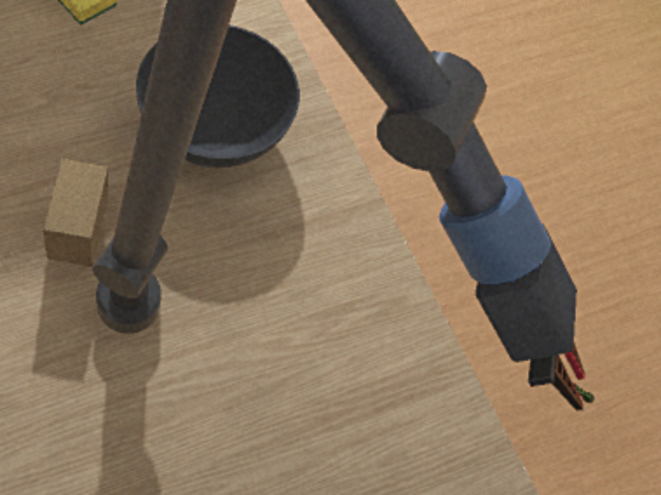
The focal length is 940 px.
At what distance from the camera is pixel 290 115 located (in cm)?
106.4

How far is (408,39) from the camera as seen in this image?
533mm

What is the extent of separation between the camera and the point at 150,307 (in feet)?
3.135

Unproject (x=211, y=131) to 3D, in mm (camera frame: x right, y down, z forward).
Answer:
(-140, -138, 1099)

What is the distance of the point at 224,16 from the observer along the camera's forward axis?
1.715 feet

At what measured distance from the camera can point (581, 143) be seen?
7.090 ft

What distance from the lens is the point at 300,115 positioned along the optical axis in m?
1.140

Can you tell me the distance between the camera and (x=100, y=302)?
94.8 centimetres

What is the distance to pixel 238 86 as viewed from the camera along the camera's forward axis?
3.684ft

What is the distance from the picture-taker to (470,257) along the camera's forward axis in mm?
632
